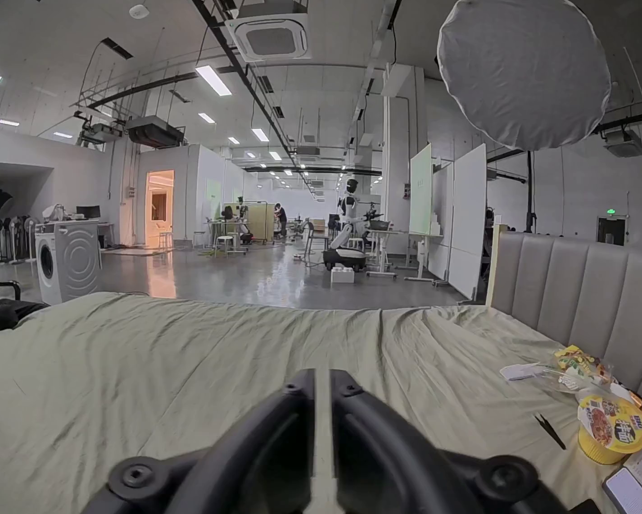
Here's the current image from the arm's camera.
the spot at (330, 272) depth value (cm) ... 422
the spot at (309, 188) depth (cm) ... 748
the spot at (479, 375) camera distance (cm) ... 50
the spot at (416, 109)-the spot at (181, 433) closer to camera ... spot at (181, 433)
